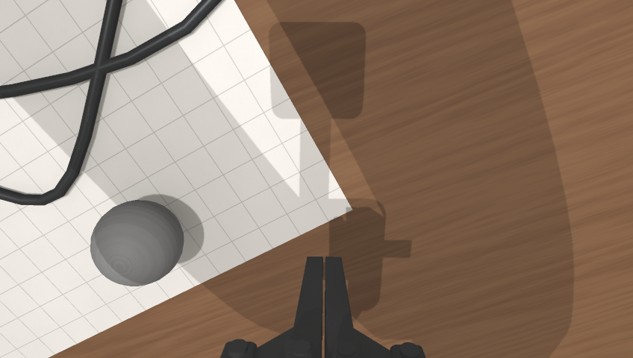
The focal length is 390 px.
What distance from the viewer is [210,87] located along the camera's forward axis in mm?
190

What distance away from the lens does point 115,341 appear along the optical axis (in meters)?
0.247

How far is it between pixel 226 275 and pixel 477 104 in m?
0.167

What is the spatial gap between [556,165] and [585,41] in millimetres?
62

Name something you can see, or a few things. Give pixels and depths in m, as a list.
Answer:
- ball [136,243]: 0.177 m

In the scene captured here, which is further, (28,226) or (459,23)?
(28,226)

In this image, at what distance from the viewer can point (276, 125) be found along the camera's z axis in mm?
197

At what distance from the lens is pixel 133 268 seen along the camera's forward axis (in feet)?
0.582

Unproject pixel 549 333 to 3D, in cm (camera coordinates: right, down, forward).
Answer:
(14.8, 9.8, 24.7)

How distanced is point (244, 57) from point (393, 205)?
109mm

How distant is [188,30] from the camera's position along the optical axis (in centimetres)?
17.6

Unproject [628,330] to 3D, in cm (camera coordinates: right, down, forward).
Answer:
(19.8, 9.6, 24.6)

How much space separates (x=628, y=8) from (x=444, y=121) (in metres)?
0.095

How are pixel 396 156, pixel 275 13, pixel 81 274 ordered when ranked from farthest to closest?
pixel 81 274 > pixel 396 156 > pixel 275 13

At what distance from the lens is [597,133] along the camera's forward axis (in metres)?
0.200

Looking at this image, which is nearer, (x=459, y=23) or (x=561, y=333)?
(x=459, y=23)

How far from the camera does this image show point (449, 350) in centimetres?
25.1

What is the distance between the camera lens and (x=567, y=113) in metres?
0.196
